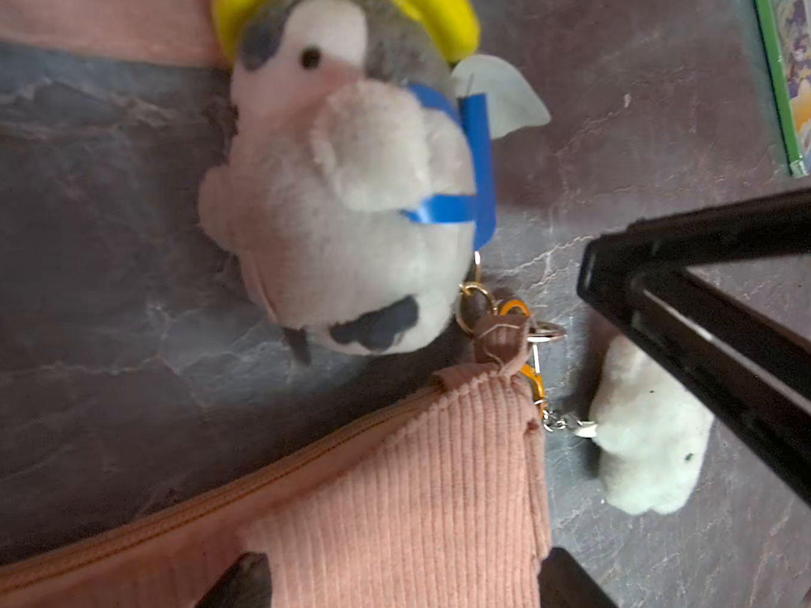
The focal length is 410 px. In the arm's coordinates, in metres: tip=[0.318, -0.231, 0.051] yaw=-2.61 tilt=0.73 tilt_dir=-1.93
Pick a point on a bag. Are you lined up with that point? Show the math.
Bag: at (362, 469)
Where the gripper would land if it went straight down: (348, 522)
Error right in the image ≈ 0.005 m
Error up in the image ≈ 0.014 m
Image right, in the arm's axes = (cos(yaw), sin(yaw)) = (cos(-2.61), sin(-2.61)) = (-0.862, -0.507)
Image up, in the arm's axes = (-sin(yaw), cos(yaw)) = (0.507, -0.862)
Move = error right * image right + error up * image up = 0.005 * (-0.862, -0.507) + 0.014 * (0.507, -0.862) = (0.003, -0.015) m
Target = tip + move = (0.318, -0.231) + (0.003, -0.015) = (0.321, -0.246) m
Distance to move = sqrt(0.003^2 + (-0.015)^2) = 0.015 m
Lined up (within 0.02 m)? 0.015 < 0.02, so yes
